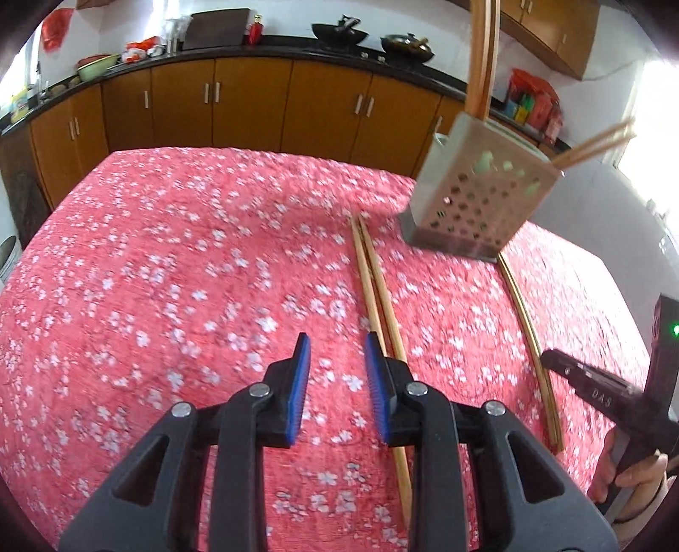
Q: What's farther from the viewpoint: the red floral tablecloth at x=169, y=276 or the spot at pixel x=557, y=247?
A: The spot at pixel x=557, y=247.
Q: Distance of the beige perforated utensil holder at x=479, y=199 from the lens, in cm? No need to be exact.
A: About 21 cm.
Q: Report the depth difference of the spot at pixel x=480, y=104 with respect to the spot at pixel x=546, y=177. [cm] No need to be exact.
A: About -4 cm.
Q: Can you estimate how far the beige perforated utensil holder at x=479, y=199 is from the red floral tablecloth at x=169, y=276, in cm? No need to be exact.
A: About 28 cm.
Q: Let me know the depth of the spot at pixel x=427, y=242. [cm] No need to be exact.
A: About 26 cm.
